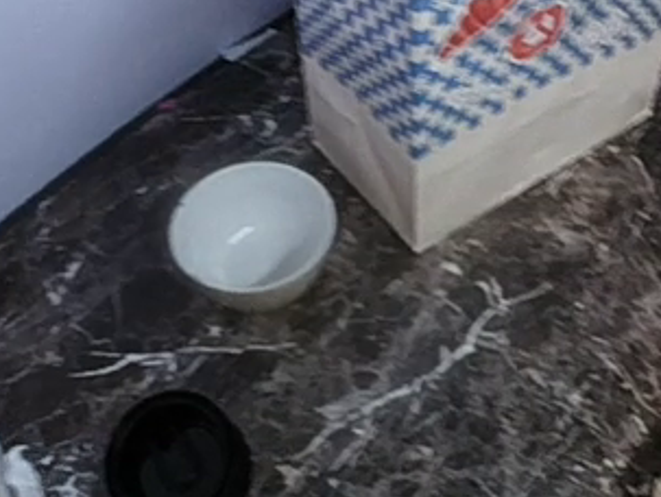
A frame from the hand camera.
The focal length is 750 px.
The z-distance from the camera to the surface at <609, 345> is 20 inches.
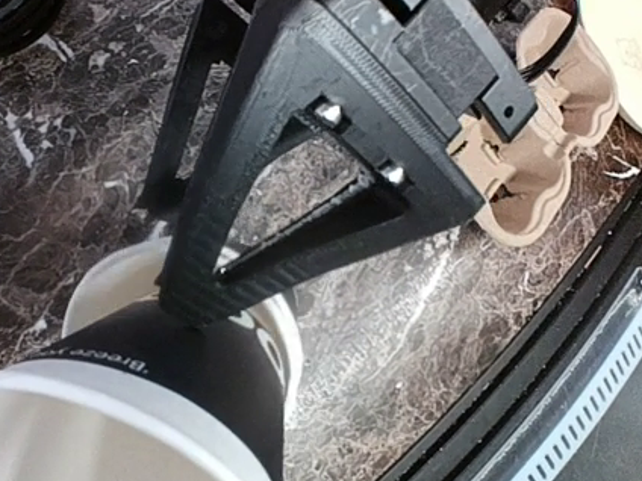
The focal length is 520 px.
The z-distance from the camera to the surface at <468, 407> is 14 inches.
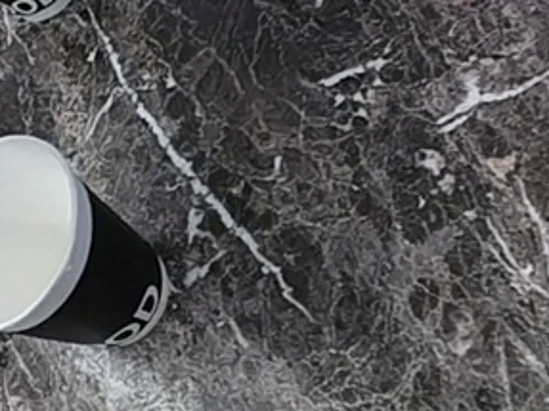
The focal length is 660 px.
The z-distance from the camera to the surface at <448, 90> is 13 inches.
